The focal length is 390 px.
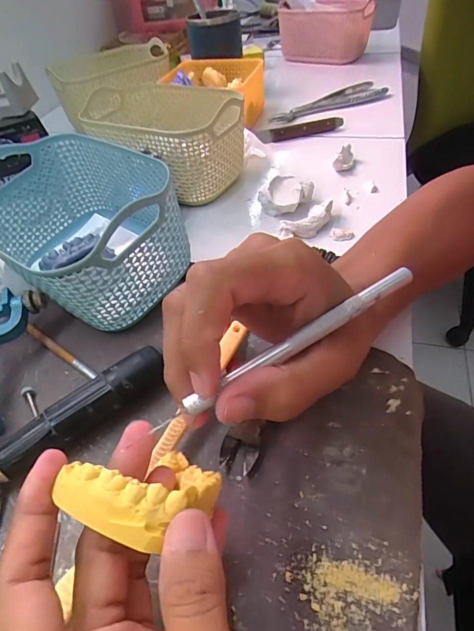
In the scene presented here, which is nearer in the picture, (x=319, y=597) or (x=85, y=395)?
(x=319, y=597)

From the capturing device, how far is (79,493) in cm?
14.2

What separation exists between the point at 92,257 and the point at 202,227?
0.182 m

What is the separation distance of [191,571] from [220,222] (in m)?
0.337

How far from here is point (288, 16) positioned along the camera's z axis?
2.625 feet

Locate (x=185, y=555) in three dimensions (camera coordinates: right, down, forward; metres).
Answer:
(-0.017, 0.078, 0.127)

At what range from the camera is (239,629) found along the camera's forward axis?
17.2 centimetres

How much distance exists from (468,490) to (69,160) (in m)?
0.587

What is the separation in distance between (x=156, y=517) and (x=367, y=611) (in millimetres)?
110

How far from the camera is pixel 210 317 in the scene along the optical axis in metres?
0.138

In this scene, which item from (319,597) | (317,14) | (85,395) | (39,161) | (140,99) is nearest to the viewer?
(319,597)

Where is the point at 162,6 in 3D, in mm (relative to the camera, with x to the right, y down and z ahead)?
(-161, -672, 853)

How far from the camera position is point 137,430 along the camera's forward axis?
0.169 m

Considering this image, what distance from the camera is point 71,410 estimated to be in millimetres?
227

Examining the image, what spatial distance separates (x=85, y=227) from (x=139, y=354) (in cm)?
19.9

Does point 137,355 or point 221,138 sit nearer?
point 137,355

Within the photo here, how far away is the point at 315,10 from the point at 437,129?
734 mm

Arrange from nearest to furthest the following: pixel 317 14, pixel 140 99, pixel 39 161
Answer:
pixel 39 161, pixel 140 99, pixel 317 14

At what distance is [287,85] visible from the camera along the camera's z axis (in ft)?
2.541

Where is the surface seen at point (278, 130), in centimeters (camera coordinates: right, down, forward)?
(5.5, -24.5, 52.0)

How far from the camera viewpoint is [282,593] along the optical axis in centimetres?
18.0

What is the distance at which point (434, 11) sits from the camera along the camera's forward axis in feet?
2.976

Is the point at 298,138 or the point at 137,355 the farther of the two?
the point at 298,138
